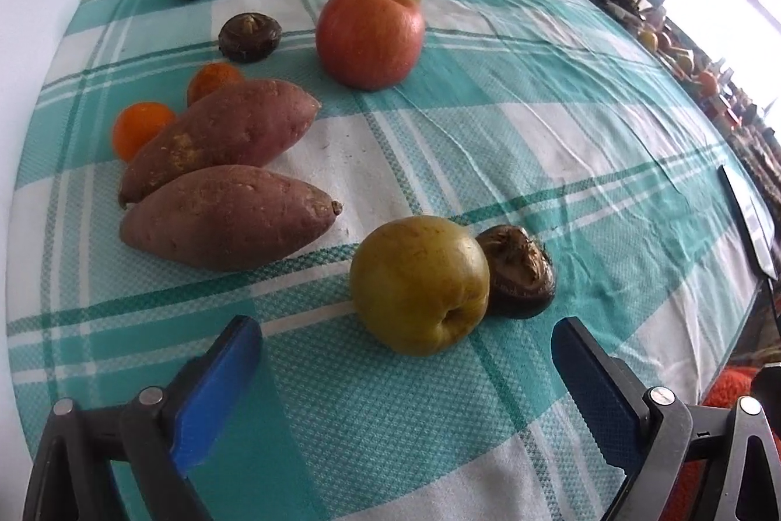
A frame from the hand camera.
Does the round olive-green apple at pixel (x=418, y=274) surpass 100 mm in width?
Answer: no
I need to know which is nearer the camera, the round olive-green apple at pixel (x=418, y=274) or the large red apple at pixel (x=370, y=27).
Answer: the round olive-green apple
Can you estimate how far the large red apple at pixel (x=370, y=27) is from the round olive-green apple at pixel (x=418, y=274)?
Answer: ~137 mm
